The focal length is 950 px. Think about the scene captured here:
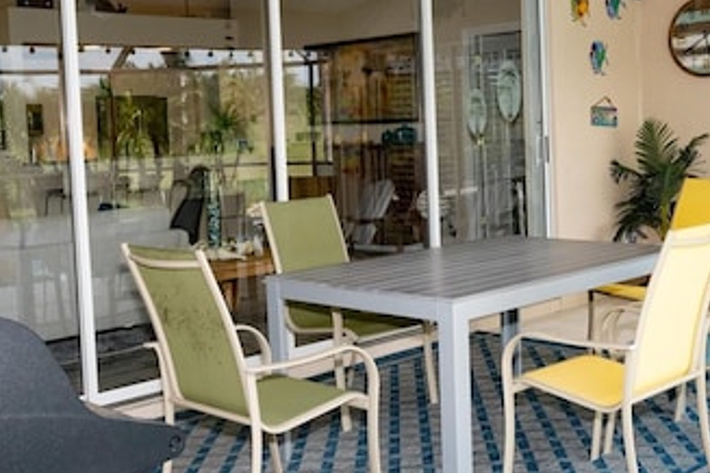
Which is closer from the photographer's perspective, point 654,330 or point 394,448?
point 654,330

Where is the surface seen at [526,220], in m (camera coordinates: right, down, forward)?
(1.21, -0.12, 6.68)

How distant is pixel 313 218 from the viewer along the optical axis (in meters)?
4.58

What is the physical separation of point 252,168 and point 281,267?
2.99 ft

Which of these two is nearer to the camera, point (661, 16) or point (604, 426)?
point (604, 426)

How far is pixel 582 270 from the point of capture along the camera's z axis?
12.3 feet

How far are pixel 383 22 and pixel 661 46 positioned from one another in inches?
105

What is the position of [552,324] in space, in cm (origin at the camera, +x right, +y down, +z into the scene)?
(130, 57, 627)

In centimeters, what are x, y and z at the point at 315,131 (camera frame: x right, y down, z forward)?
(-22, -59, 533)

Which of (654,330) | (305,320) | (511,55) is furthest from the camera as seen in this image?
(511,55)

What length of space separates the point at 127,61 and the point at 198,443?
5.98 feet

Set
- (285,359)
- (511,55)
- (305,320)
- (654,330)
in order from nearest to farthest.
(654,330), (285,359), (305,320), (511,55)

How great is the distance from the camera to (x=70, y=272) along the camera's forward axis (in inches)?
170

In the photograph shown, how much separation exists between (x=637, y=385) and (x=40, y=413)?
2.07 meters

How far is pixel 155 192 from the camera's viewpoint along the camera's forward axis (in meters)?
4.74

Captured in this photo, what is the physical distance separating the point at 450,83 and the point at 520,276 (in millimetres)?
2649

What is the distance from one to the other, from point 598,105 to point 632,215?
858mm

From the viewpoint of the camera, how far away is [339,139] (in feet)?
18.0

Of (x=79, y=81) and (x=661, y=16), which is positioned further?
(x=661, y=16)

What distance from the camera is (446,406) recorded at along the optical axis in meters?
3.19

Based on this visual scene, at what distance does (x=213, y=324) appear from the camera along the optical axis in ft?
9.79

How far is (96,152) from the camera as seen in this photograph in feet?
14.4

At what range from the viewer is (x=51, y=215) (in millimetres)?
4298
